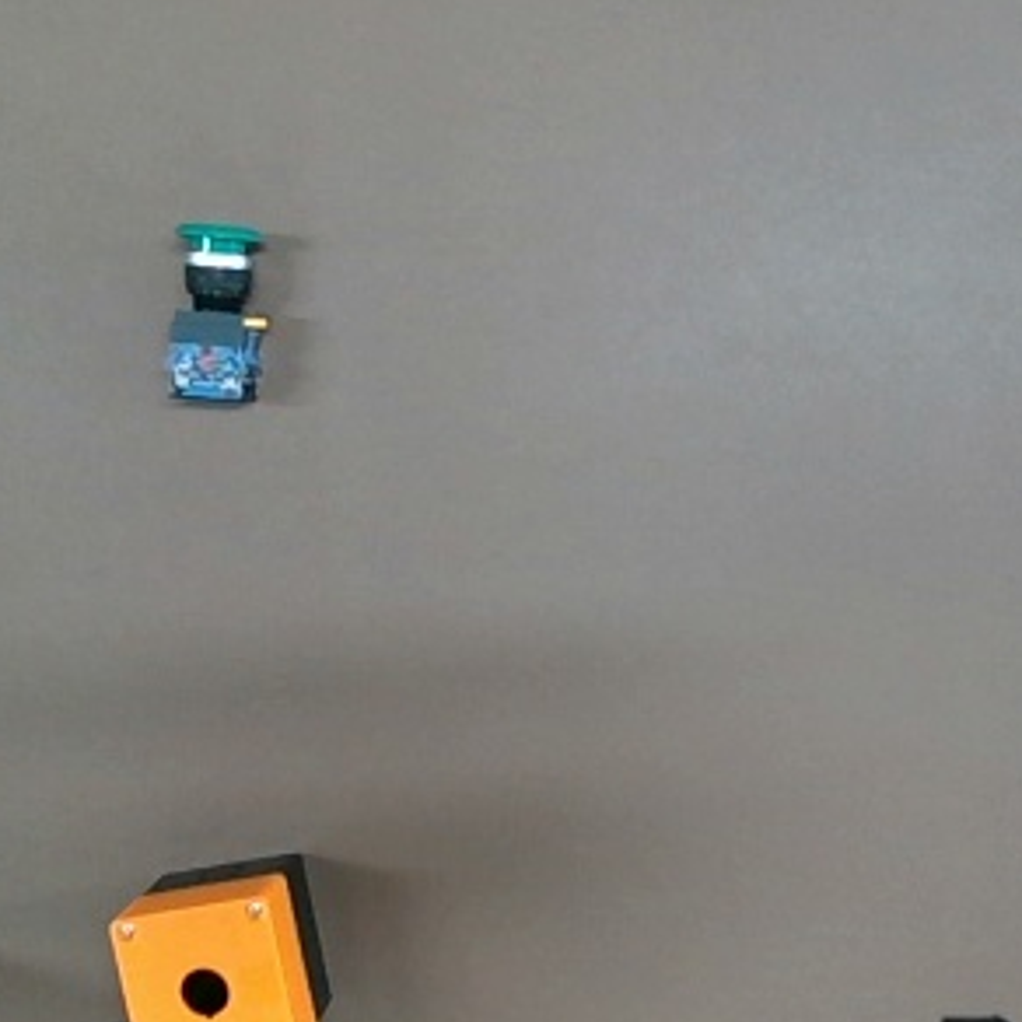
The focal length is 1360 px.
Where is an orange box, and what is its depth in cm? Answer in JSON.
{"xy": [222, 967], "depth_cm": 59.9}
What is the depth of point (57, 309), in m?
0.632
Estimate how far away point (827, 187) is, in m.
0.619
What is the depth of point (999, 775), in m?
0.645
